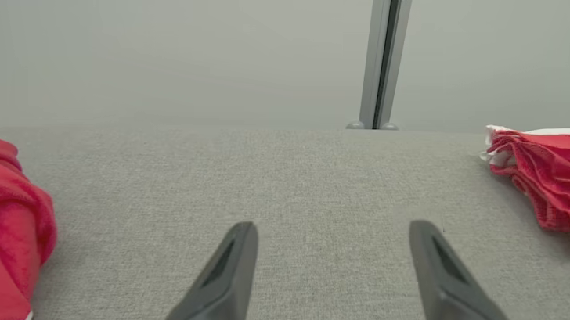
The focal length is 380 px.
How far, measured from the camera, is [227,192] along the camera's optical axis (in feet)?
0.997

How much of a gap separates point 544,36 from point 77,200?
2.598ft

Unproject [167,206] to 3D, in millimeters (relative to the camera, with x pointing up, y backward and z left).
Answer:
(-34, -289, 83)

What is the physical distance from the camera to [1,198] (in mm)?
201

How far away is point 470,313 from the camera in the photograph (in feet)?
0.217

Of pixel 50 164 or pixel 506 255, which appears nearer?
pixel 506 255

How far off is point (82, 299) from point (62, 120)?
660 millimetres

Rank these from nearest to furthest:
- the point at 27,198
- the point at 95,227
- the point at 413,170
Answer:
1. the point at 27,198
2. the point at 95,227
3. the point at 413,170

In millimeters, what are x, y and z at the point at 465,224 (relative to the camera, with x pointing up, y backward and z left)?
(-47, -262, -131)

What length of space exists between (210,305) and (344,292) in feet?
0.493

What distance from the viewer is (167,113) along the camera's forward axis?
30.52 inches

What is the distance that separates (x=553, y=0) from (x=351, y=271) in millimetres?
716

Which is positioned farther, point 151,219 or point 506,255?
point 151,219

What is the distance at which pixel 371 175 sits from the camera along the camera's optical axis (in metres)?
0.327

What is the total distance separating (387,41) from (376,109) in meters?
0.135

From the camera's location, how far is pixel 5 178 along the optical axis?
0.205 m

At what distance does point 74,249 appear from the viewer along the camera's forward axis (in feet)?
0.818

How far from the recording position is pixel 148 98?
2.503ft

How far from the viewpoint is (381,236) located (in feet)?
0.828

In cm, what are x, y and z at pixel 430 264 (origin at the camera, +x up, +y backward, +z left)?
(-2.4, -8.3, -3.3)

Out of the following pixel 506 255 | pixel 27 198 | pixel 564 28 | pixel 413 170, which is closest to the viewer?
pixel 27 198

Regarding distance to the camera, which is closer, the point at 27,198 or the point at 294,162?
the point at 27,198

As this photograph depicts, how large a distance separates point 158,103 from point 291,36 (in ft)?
0.906
